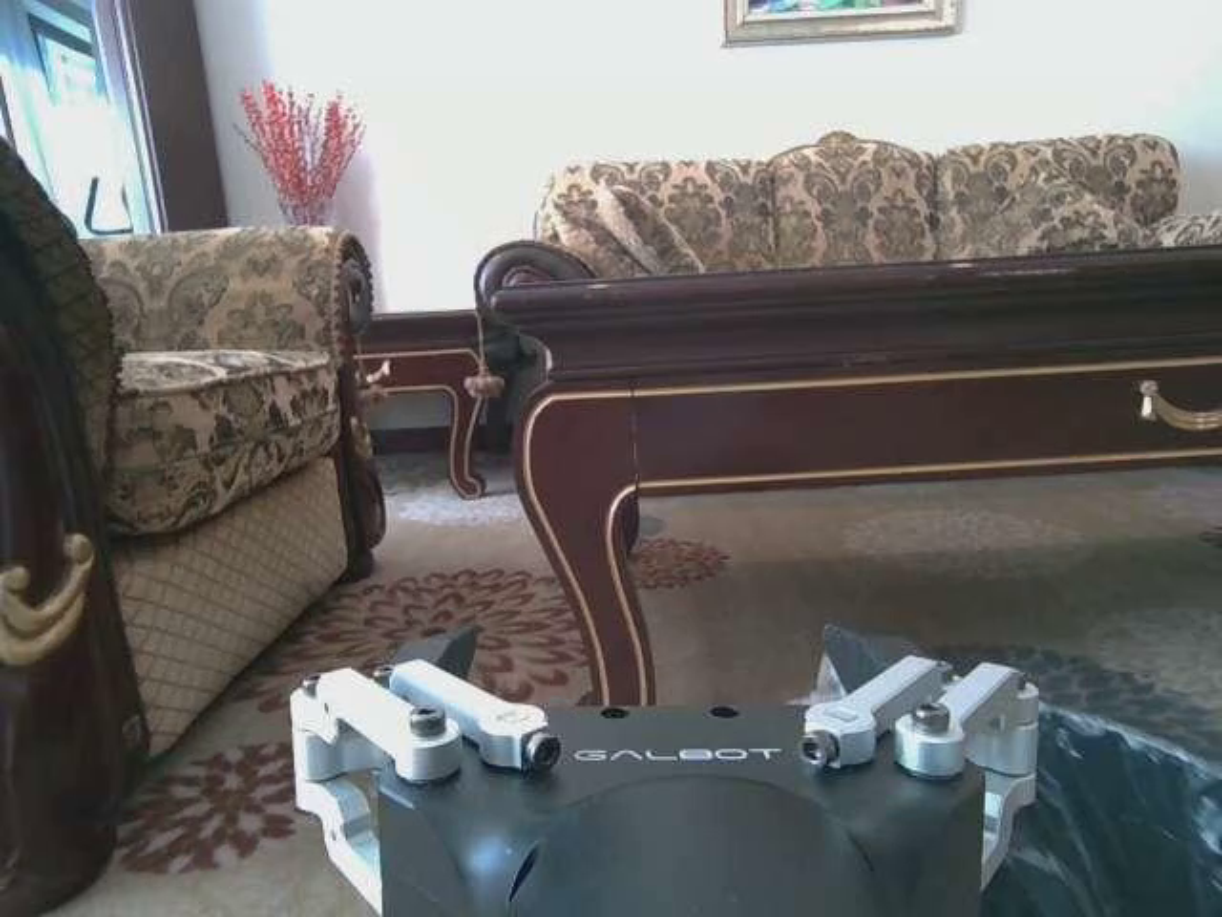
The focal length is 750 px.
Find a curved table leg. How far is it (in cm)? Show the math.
Position in the image: (575, 434)
Endpoints: (570, 394), (594, 693)
Size in the image = sqrt((594 - 570)^2 + (693 - 394)^2) = 300 px
Actual size ≈ 31.5 cm
Distance = focal length * actual size / size in the image = 750 * 31.5 / 300 = 78.8 cm
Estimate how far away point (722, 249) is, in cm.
234.6
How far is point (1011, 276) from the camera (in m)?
0.67
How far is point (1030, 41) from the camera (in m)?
2.53
